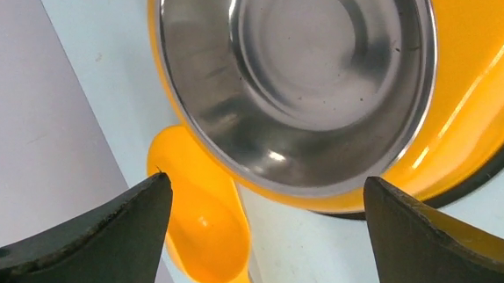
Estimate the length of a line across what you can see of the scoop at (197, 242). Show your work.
Physical size ≈ 6.1 cm
Endpoints: (168, 250), (249, 230)
Size in pixels = √((249 - 168)² + (250 - 230)²) = 83 px
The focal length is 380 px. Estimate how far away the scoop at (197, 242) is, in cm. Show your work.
Depth = focal length × physical size / size in pixels = 380 × 6.1 / 83 = 27.9 cm
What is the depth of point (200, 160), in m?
0.243
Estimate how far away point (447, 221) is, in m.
0.097
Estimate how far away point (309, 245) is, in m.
0.261
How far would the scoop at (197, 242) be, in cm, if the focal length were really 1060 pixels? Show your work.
Depth = focal length × physical size / size in pixels = 1060 × 6.1 / 83 = 77.9 cm
